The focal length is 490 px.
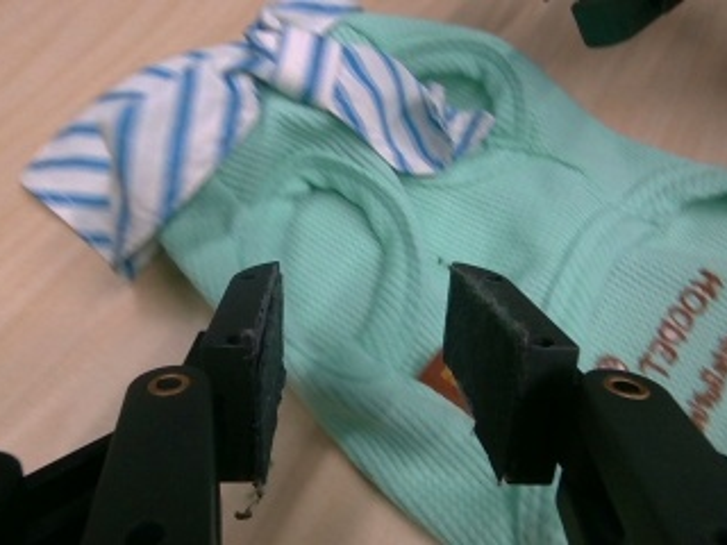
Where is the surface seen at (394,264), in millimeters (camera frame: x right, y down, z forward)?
(10, -3, 164)

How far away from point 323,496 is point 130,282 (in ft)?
0.291

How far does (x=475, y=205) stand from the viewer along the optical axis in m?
0.185

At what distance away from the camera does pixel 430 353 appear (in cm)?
15.6

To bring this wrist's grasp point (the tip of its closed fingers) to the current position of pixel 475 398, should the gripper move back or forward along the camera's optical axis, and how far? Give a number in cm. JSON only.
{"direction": "back", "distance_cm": 2.4}

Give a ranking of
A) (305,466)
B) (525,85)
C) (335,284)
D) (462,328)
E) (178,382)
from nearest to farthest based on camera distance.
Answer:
(178,382) → (462,328) → (305,466) → (335,284) → (525,85)

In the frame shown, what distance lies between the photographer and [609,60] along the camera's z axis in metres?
0.233

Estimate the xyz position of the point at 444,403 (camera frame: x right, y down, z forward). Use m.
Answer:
(0.023, 0.038, 0.145)

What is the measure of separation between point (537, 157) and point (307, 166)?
3.43 inches

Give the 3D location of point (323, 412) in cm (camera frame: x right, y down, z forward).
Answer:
(-1.2, 4.0, 14.1)

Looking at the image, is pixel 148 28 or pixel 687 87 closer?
pixel 148 28

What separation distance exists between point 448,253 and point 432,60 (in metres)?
0.072

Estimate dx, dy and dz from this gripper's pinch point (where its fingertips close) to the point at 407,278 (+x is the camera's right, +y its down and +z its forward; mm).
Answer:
(14, -6, 47)

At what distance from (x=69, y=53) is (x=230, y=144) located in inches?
4.36

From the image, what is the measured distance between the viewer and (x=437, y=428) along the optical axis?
0.141m

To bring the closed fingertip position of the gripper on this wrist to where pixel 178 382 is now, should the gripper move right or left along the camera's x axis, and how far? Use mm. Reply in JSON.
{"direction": "left", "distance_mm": 27}

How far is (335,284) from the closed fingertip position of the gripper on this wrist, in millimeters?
51

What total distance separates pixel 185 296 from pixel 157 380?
0.091m

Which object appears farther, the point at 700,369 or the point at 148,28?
the point at 148,28

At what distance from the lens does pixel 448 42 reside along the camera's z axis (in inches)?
7.18

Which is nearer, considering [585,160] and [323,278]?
[323,278]

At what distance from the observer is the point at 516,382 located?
75 mm

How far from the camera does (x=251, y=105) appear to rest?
0.472ft

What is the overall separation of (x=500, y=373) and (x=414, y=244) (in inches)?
3.45

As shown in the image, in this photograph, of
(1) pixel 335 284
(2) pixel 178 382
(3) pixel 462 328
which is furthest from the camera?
(1) pixel 335 284

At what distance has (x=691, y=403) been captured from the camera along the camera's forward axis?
16.5cm

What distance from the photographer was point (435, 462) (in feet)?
0.460
